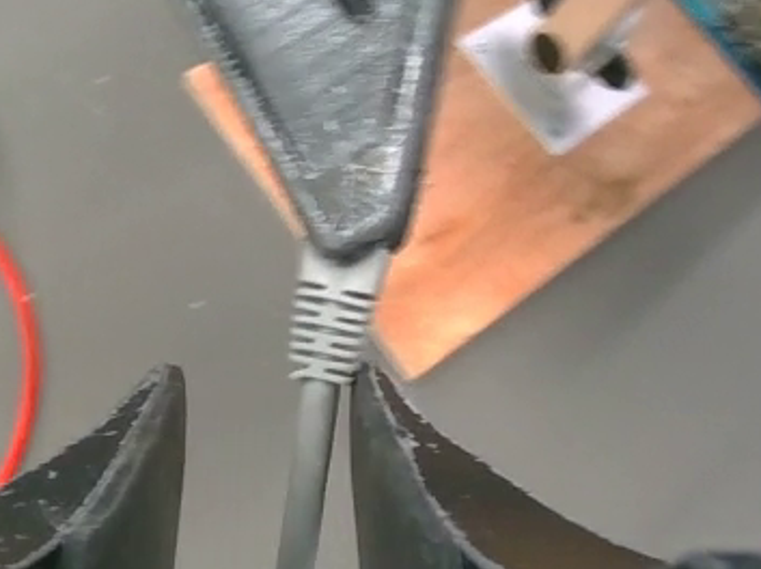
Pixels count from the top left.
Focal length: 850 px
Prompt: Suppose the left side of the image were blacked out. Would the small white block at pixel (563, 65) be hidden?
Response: No.

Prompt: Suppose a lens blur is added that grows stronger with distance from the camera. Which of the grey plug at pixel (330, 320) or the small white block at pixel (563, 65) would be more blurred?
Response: The small white block.

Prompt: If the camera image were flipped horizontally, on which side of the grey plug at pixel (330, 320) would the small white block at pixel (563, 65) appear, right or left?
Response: Left.

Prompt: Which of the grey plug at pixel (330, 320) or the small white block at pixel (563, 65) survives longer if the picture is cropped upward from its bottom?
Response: The small white block.

